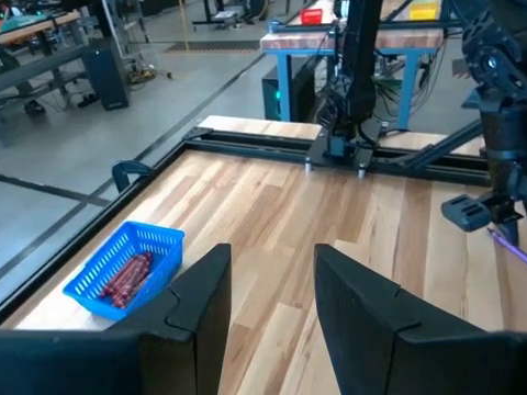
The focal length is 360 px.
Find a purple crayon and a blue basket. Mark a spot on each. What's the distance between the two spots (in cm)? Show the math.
Purple crayon: at (523, 256), depth ~ 48.5 cm
Blue basket: at (137, 237), depth ~ 57.9 cm
Gap across the image ~ 55.8 cm
Depth gap = 57.9 - 48.5 = 9.4 cm
Total distance = sqrt(gap across the image**2 + depth gap**2) = sqrt(55.8**2 + 9.4**2) = 56.6 cm
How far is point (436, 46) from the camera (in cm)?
140.9
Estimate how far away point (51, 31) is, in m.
3.50
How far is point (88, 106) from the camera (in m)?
3.77
